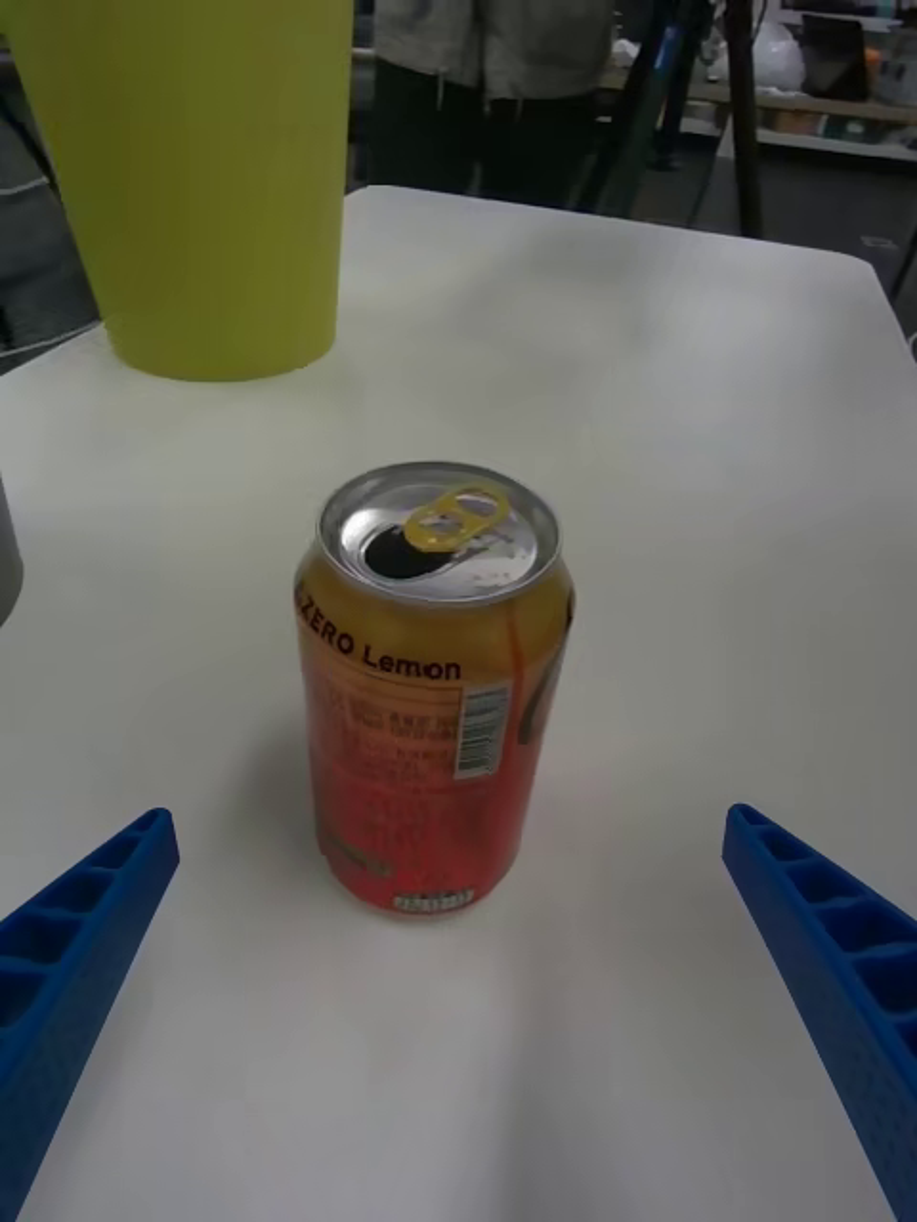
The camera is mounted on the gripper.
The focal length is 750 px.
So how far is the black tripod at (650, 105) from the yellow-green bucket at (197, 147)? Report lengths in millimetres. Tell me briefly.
Close to 1166 millimetres.

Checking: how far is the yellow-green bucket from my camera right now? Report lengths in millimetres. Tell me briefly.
The camera is 405 millimetres from the yellow-green bucket.

